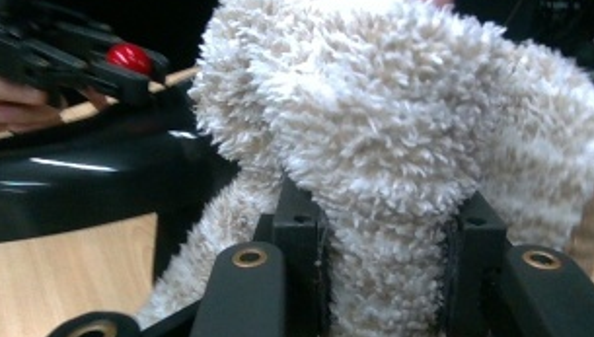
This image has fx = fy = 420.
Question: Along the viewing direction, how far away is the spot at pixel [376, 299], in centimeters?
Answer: 8.6

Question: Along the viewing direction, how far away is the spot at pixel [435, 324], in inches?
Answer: 3.5

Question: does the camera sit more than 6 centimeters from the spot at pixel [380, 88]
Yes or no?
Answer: Yes

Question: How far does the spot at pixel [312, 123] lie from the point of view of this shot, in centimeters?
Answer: 8.5

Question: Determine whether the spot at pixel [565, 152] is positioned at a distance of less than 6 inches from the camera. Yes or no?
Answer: Yes

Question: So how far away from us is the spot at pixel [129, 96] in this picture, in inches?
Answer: 12.5

